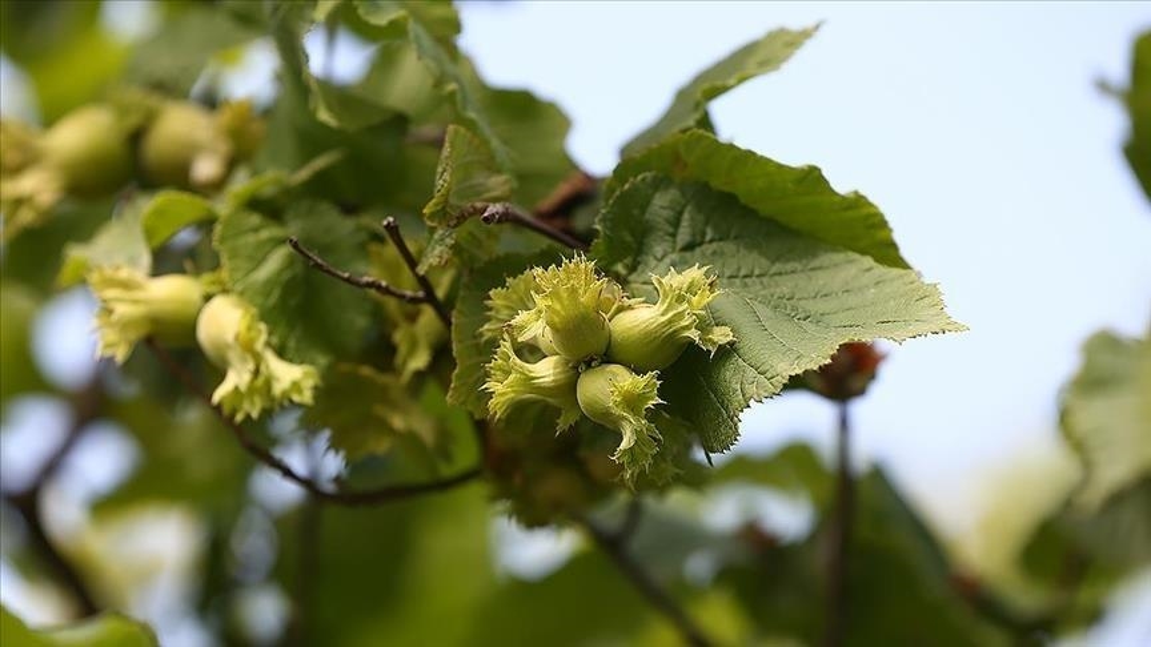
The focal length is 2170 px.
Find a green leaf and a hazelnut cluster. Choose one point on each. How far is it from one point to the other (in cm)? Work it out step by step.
Green leaf: at (756, 294), depth ≈ 44.2 cm
Hazelnut cluster: at (596, 348), depth ≈ 42.0 cm
Difference across the image ≈ 3.4 cm
Depth difference = 44.2 - 42.0 = 2.2 cm
Distance = sqrt(difference across the image^2 + depth difference^2) = sqrt(3.4^2 + 2.2^2) = 4.0 cm
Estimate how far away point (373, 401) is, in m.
0.493
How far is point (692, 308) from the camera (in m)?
0.421
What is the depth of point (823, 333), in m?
0.426
